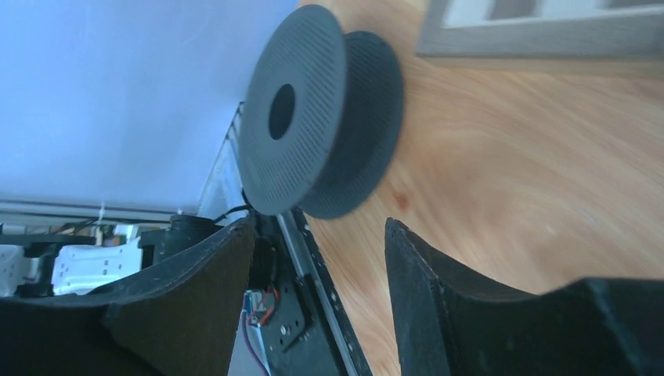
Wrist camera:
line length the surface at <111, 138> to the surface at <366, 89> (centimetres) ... 46.6
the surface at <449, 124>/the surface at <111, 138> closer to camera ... surface at <449, 124>
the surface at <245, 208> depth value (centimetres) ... 48.9
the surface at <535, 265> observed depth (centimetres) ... 18.7
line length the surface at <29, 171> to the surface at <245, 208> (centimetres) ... 38.1
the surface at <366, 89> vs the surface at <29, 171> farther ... surface at <29, 171>
